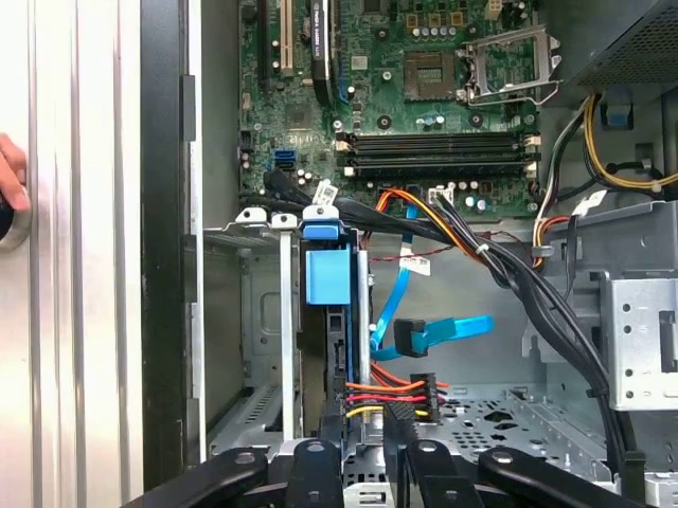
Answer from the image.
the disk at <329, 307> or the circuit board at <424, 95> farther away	the circuit board
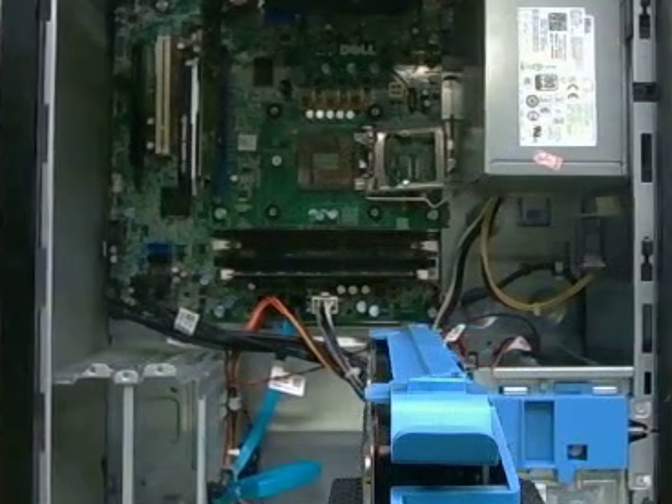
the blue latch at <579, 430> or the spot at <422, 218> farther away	the spot at <422, 218>
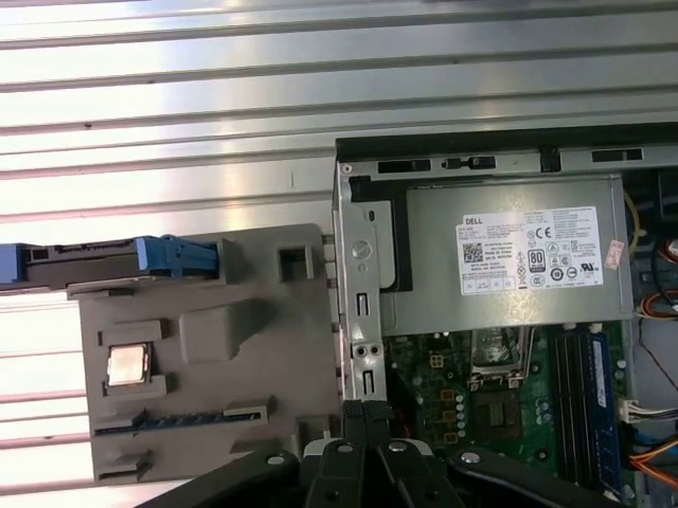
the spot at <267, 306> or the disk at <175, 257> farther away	the spot at <267, 306>
